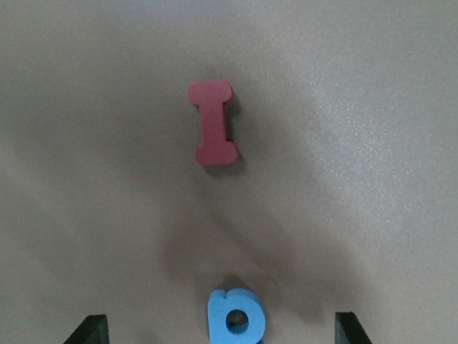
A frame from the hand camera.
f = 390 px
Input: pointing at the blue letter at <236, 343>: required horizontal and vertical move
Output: Right: 0.006 m / down: 0.007 m.
